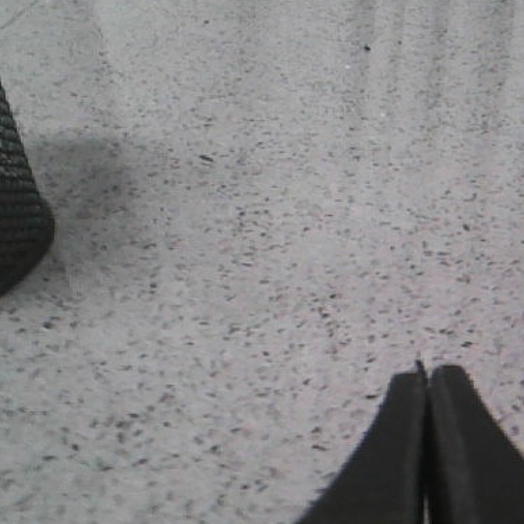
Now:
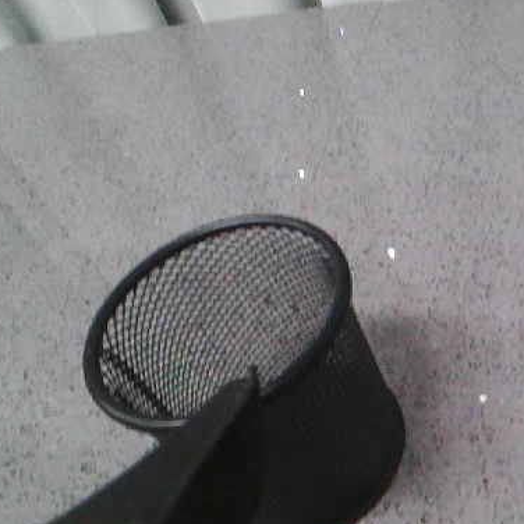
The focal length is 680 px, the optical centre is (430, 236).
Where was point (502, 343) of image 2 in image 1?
[214, 165]
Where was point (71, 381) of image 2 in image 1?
out of view
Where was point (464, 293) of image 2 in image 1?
[178, 122]
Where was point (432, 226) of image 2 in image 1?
[153, 69]
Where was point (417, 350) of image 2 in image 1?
[97, 167]
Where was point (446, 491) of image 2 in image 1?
[94, 294]
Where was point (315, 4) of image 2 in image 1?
out of view
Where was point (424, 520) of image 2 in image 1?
[49, 325]
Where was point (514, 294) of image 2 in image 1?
[241, 127]
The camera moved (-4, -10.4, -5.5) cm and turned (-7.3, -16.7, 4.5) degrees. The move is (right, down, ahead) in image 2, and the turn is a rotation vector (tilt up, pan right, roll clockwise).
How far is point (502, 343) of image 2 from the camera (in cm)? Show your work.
Match in image 1: (214, 165)
Lens distortion: small
With the camera's turn undone = (214, 165) rotated by (7.3, 16.7, -4.5) degrees = (409, 90)
Disparity in y = 90 - 343 = -253 px
Pixels from centre = 90 - 236 = -146 px
Depth = (focal length · move down - pixels from centre · move ahead) / disparity = (680 · (-10.4) - (-146) · (-5.5)) / (-253) = (-7072 - 803) / (-253) = -7875 / (-253) = 31.1 cm
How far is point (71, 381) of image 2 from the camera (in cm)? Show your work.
Match in image 1: out of view, so can't triangulate
Depth by eye ≈ 34.9 cm
